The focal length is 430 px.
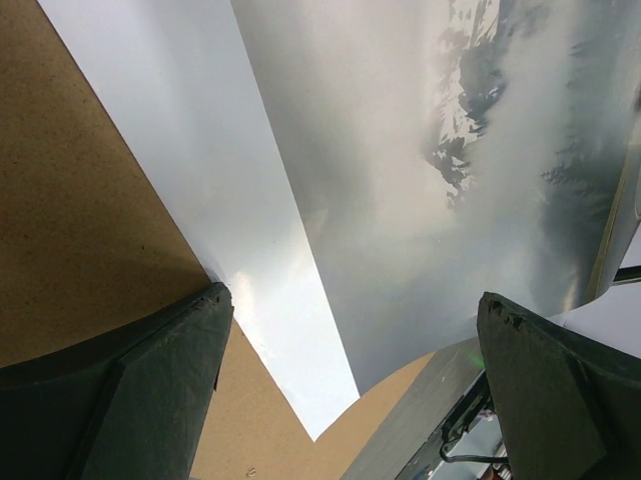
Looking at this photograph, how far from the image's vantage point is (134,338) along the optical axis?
0.318 feet

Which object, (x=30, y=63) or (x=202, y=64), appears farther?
(x=202, y=64)

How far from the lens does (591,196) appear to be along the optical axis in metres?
0.201

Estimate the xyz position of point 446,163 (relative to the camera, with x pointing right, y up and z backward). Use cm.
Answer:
(5.2, 3.2, -17.5)

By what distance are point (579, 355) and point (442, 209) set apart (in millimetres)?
116

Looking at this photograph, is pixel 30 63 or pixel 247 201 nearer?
pixel 30 63

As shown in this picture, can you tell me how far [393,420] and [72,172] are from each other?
12.37 inches

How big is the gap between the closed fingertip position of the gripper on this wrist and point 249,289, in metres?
0.035

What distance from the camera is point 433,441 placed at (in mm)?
475

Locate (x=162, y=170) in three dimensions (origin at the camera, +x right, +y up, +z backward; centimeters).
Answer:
(-4.0, 1.8, -11.5)

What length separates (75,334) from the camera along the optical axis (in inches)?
4.69

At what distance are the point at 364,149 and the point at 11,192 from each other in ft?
0.328

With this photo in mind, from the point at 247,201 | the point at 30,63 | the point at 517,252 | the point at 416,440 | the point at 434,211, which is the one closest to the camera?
the point at 30,63

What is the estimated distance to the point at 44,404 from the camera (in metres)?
0.065

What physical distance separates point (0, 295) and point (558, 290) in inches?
9.93

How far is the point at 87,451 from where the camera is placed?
76 mm

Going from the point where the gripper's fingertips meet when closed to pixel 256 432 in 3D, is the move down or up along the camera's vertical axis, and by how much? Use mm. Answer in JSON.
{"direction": "down", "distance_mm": 71}

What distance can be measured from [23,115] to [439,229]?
15.9cm

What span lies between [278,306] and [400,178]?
0.069m

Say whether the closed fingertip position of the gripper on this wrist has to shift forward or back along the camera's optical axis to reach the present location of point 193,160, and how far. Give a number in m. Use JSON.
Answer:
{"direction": "back", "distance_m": 0.030}

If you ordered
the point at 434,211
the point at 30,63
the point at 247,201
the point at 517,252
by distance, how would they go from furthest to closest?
the point at 517,252, the point at 434,211, the point at 247,201, the point at 30,63

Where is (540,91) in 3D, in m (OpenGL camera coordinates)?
(0.087, 0.059, -0.164)

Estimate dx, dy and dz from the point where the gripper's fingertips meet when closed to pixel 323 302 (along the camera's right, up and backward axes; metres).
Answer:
(-0.009, -0.008, -0.038)

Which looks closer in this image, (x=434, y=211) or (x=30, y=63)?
(x=30, y=63)

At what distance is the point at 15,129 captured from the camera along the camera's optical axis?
0.090 m

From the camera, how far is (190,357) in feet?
0.395

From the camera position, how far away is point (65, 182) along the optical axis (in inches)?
3.98
